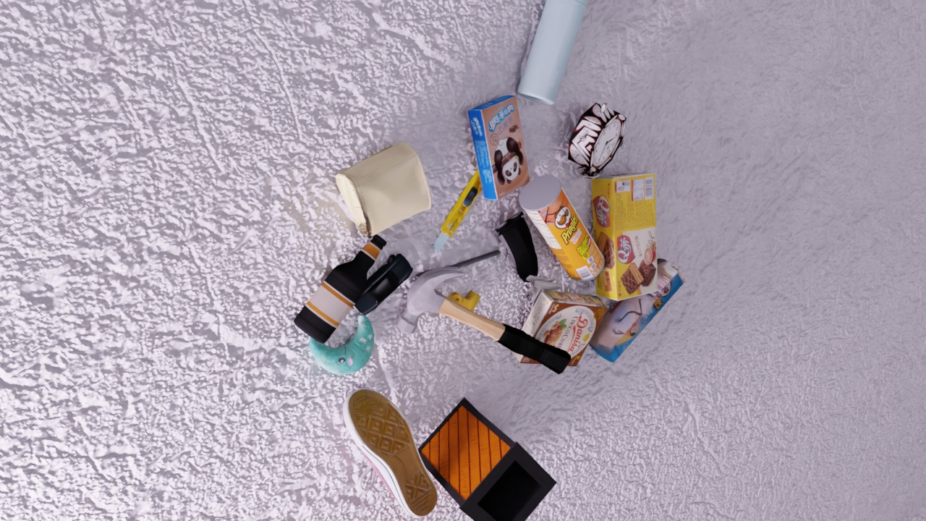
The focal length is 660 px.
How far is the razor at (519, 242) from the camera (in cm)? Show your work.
Edges: (507, 219), (536, 275)
Actual span across the line of sight ≈ 11.1 cm
Span in pixels = √((536 − 507)² + (275 − 219)²) = 63 px
Depth = focal length × actual span / span in pixels = 660 × 11.1 / 63 = 116.3 cm
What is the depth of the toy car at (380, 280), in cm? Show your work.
Edges: (357, 309), (407, 260)
Actual span across the line of sight ≈ 11.2 cm
Span in pixels = √((407 − 357)² + (309 − 260)²) = 70 px
Depth = focal length × actual span / span in pixels = 660 × 11.2 / 70 = 105.6 cm
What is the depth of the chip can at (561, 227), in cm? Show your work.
Edges: (532, 179), (591, 279)
Actual span across the line of sight ≈ 20.4 cm
Span in pixels = √((591 − 532)² + (279 − 179)²) = 116 px
Depth = focal length × actual span / span in pixels = 660 × 20.4 / 116 = 116.1 cm
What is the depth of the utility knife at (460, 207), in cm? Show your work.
Edges: (480, 176), (434, 251)
Actual span across the line of sight ≈ 14.6 cm
Span in pixels = √((480 − 434)² + (251 − 176)²) = 88 px
Depth = focal length × actual span / span in pixels = 660 × 14.6 / 88 = 109.5 cm
